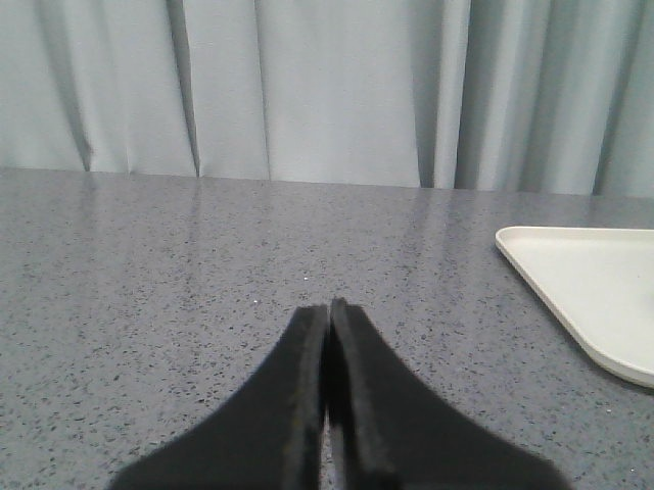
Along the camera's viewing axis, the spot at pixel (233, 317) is 310 mm out.
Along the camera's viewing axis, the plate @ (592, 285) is 371 mm out.
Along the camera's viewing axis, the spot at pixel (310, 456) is 68 mm out.
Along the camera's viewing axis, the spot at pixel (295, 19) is 577 mm out.
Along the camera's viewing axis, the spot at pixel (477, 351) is 285 mm out.
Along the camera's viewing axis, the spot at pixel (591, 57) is 576 mm out.
